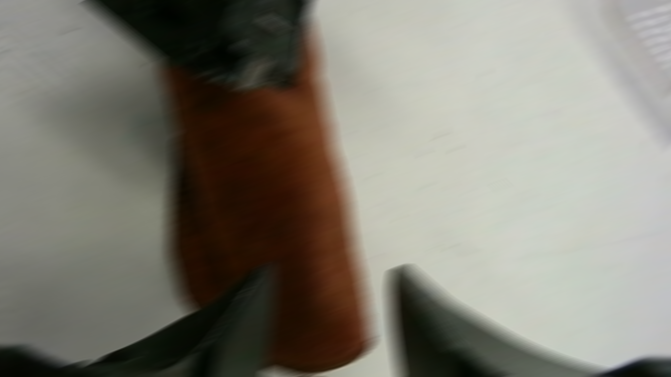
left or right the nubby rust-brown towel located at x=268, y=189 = left
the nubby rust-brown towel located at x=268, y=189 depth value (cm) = 18.0
